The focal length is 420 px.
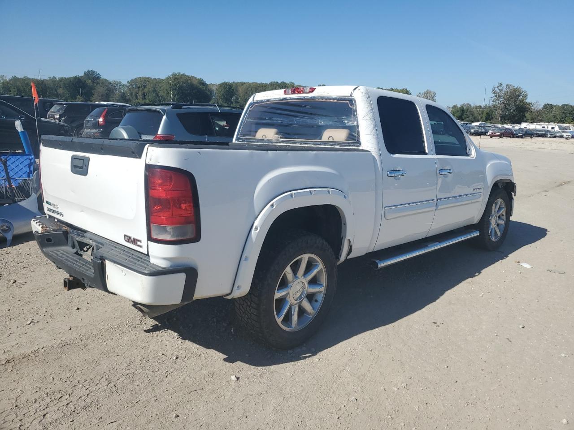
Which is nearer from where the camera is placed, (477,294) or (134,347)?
(134,347)

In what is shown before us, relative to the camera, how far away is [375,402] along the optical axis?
2594 millimetres

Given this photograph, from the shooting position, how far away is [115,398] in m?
2.50

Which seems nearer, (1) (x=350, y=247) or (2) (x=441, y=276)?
(1) (x=350, y=247)

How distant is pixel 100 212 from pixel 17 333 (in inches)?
51.4

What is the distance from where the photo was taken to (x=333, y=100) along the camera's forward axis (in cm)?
396

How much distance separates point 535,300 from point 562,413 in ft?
6.10

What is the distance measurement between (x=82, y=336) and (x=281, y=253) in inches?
66.3

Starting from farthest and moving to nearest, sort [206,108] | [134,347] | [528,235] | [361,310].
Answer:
[206,108] → [528,235] → [361,310] → [134,347]

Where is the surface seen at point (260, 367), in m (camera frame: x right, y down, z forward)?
(-0.18, 1.07, 2.92)

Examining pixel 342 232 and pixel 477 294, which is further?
pixel 477 294

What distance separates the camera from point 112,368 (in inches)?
110

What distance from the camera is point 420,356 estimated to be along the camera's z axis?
311 centimetres

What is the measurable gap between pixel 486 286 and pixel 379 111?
226 cm

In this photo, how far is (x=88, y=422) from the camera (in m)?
2.30

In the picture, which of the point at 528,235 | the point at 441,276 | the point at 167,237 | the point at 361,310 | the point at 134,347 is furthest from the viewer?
the point at 528,235

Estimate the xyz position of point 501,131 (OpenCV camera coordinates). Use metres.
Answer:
(28.14, -10.97, 54.66)

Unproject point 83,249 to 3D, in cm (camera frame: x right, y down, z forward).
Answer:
(-143, 24, 293)

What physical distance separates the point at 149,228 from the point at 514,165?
18.4m

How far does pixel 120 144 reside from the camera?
2.53 meters

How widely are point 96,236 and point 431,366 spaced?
252cm

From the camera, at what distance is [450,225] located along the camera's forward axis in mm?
4727

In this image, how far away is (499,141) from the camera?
151 feet
